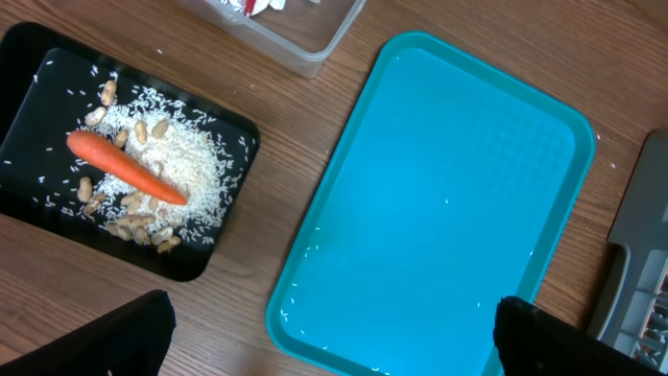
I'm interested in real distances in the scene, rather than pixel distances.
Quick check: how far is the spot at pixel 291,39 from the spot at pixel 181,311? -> 0.345 m
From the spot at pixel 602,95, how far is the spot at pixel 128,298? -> 0.648 m
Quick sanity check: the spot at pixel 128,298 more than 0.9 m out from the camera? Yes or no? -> no
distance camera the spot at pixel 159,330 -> 0.089 m
